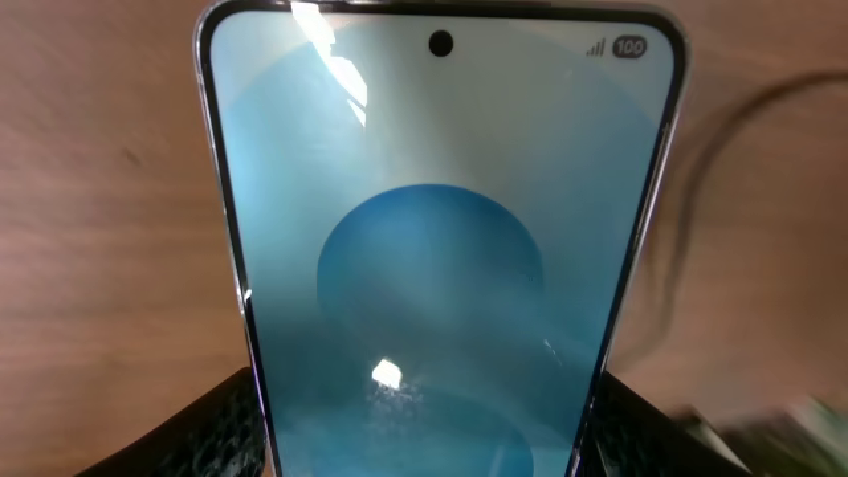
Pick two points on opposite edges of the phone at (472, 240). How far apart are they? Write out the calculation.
True span ~ 7.1 cm
Edges: (229, 237), (639, 243)
Span in pixels = sqrt((639 - 229)**2 + (243 - 237)**2) = 410 px
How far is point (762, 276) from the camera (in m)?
0.33
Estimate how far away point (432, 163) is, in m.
0.07
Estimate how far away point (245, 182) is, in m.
0.07
